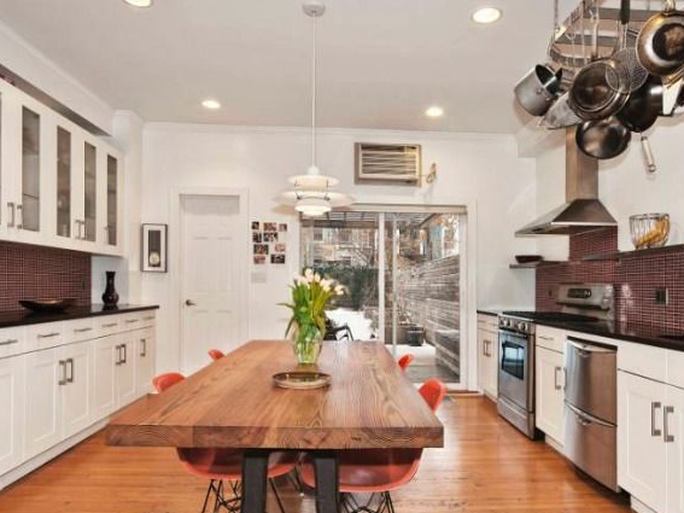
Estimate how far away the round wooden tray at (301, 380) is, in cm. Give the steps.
Opposite edges: (272, 379), (330, 379)
True size ≈ 23.3 cm
Size in the image = 330 - 272 = 58 px
Focal length ≈ 440 px
Distance from the camera = focal length × true size / size in the image = 440 × 23.3 / 58 = 176.8 cm
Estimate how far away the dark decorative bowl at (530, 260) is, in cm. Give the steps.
Opposite edges: (514, 260), (543, 258)
True size ≈ 29.1 cm
Size in the image = √((543 - 514)² + (260 - 258)²) = 29 px
Distance from the camera = focal length × true size / size in the image = 440 × 29.1 / 29 = 441.5 cm
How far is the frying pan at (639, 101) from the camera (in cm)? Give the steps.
Opposite edges: (660, 82), (625, 126)
True size ≈ 28.5 cm
Size in the image = √((660 - 625)² + (126 - 82)²) = 56 px
Distance from the camera = focal length × true size / size in the image = 440 × 28.5 / 56 = 223.9 cm
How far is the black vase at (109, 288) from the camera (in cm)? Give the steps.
Opposite edges: (110, 270), (109, 310)
True size ≈ 38.0 cm
Size in the image = √((110 - 109)² + (310 - 270)²) = 40 px
Distance from the camera = focal length × true size / size in the image = 440 × 38.0 / 40 = 418.0 cm
